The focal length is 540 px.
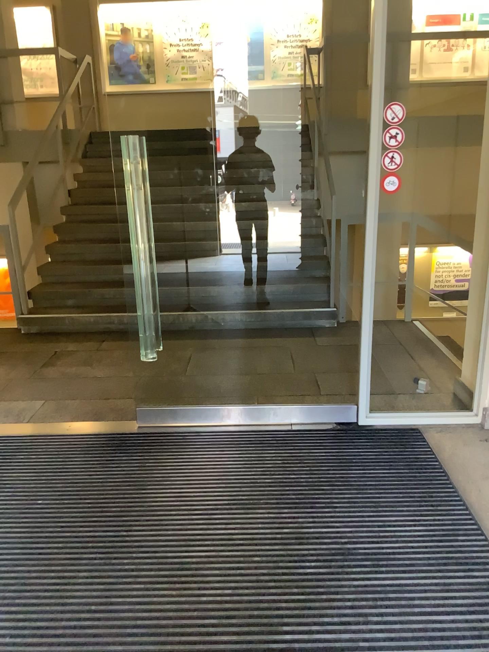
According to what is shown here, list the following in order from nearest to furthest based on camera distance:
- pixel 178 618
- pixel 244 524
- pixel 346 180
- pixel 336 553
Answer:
pixel 178 618
pixel 336 553
pixel 244 524
pixel 346 180

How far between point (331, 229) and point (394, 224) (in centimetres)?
65

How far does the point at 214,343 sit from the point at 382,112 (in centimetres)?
231

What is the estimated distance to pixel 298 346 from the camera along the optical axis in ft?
13.9

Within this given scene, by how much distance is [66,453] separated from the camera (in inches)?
109

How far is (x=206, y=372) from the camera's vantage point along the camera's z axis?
372 cm

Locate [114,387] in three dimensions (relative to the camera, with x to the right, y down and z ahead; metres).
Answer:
(-0.84, 0.45, 3.55)

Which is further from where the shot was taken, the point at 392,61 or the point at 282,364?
the point at 282,364

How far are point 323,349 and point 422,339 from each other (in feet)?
2.78

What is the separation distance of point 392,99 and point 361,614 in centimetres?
218

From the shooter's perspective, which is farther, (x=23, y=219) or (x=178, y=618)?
(x=23, y=219)

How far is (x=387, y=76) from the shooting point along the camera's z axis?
2531mm

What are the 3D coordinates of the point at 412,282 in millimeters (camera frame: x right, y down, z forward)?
(1492, -319, 4777)

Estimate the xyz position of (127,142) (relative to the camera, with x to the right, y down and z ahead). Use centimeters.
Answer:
(-56, -85, 262)

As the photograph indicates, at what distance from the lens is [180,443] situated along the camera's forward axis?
2854 millimetres

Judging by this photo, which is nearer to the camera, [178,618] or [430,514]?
[178,618]

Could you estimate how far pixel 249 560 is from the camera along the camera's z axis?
6.54ft

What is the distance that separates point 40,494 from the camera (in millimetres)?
2441

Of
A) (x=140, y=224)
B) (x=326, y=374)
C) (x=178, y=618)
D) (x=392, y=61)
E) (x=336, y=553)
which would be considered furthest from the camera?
(x=326, y=374)

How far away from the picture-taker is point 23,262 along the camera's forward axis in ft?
15.4

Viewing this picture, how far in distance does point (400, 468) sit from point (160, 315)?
9.23 ft

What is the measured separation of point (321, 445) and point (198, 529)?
864mm

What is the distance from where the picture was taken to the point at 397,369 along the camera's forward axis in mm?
3664
